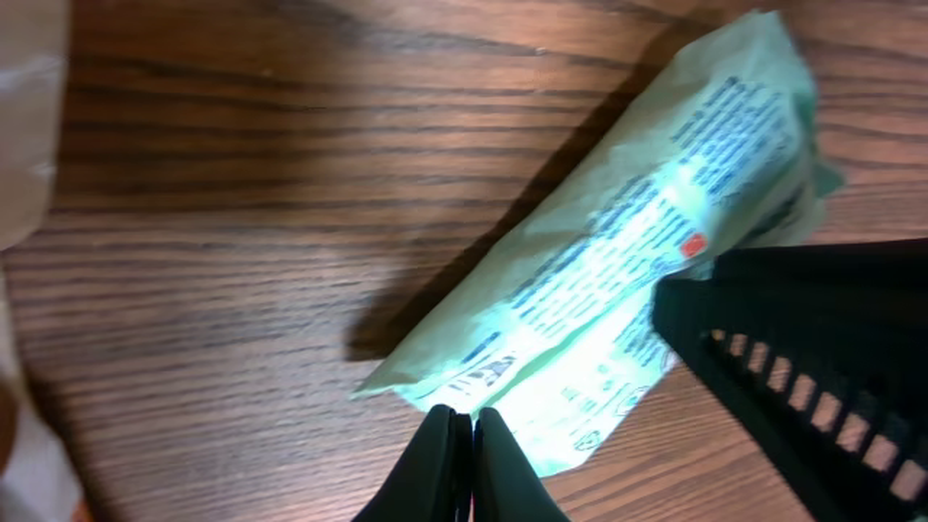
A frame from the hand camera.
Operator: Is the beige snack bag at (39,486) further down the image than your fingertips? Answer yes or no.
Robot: yes
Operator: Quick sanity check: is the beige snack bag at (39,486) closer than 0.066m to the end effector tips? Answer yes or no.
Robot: no
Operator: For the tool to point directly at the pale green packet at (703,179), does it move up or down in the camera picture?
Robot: up
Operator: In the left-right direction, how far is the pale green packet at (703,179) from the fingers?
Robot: 0.050m to the right
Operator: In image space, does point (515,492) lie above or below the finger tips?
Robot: below
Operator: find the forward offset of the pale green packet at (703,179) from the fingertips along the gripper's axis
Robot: 0.024m
